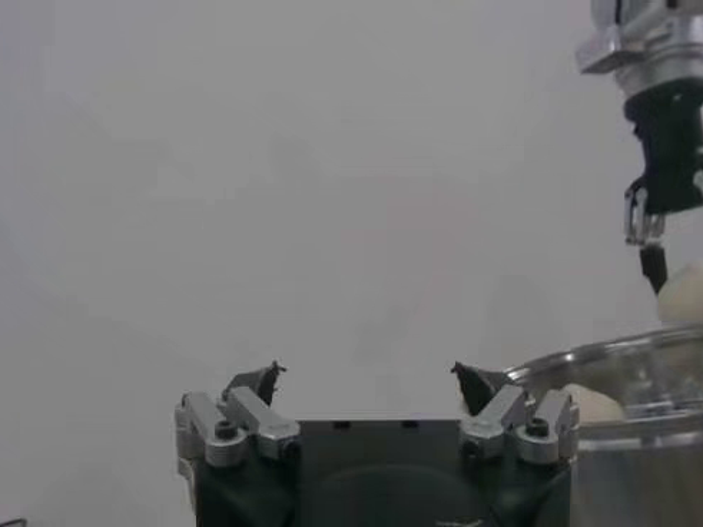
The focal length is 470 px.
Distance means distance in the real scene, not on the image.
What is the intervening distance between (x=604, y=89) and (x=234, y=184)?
55.4cm

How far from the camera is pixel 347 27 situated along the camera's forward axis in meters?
0.68

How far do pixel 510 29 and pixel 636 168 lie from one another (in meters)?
0.27

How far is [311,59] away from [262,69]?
0.233ft

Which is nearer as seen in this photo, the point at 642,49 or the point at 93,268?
the point at 642,49

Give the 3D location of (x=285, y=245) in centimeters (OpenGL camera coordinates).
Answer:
(-9.2, 2.5, -65.6)

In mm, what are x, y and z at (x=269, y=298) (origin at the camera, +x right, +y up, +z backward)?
(-113, -48, -652)

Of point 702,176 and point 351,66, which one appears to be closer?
point 702,176

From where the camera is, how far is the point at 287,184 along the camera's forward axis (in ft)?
2.17

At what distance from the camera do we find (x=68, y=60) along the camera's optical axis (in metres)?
0.65

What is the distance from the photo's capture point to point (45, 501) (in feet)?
2.05

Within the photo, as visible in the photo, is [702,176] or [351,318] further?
[351,318]

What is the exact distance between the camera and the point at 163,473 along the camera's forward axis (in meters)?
0.63

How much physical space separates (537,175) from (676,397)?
13.25 inches

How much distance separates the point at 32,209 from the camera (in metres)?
0.64

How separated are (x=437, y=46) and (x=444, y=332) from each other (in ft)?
1.35

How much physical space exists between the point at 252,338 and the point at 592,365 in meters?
0.42

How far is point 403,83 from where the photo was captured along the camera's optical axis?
26.65 inches

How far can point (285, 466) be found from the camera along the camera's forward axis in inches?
5.75

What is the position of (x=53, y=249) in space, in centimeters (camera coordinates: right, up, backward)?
(-41.2, 1.9, -63.9)

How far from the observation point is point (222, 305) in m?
0.65
